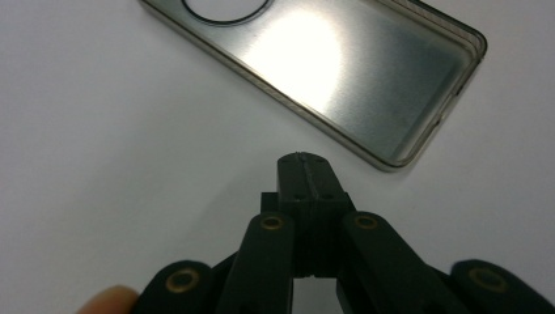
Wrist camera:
Query: Which one is more in the foreground, the point at (58, 32) or the point at (346, 141)?
Result: The point at (346, 141)
Query: Which one is more in the foreground, the point at (96, 237) or the point at (152, 81)?
Result: The point at (96, 237)
Query: Camera distance of the case at pixel (340, 72)?
Result: 5.7 inches
